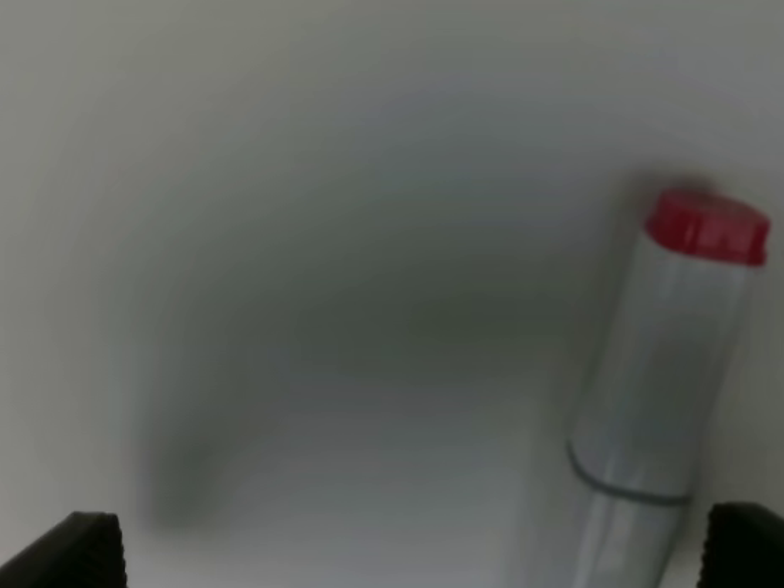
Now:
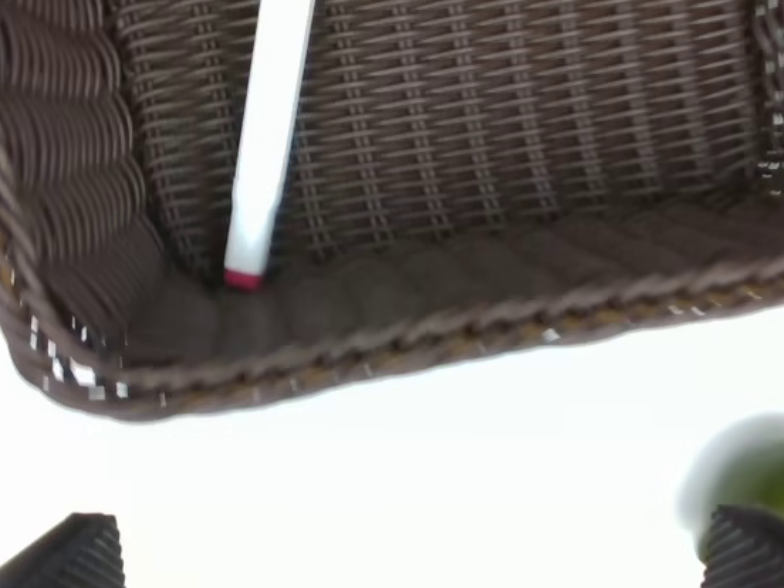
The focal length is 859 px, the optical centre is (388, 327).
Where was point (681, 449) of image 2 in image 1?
out of view
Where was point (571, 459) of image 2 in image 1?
out of view
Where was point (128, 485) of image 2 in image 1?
out of view
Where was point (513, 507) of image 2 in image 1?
out of view
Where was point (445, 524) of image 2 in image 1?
out of view
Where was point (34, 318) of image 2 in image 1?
out of view
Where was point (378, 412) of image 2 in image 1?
out of view
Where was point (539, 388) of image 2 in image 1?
out of view
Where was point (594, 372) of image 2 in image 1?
out of view
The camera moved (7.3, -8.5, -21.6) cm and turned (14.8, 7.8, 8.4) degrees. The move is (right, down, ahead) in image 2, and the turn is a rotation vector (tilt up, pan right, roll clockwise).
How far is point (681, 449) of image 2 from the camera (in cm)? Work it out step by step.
Match in image 1: out of view, so can't triangulate
Depth by eye ≈ 32.6 cm
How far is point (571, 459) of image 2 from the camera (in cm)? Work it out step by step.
Match in image 1: out of view, so can't triangulate
Depth by eye ≈ 32.0 cm
